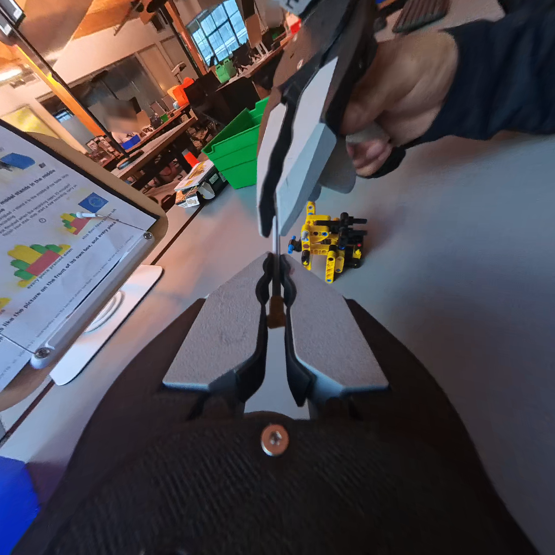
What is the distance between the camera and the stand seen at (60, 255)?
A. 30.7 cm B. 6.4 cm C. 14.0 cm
A.
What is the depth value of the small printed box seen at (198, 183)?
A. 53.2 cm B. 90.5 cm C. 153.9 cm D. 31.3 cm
A.
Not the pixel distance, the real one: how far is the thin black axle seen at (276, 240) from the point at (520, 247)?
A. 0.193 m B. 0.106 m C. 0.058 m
A.
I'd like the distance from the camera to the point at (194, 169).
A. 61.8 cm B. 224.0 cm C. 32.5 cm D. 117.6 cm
A.
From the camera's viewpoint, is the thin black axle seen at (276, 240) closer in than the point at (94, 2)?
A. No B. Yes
B.
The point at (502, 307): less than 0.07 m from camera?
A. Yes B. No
B.
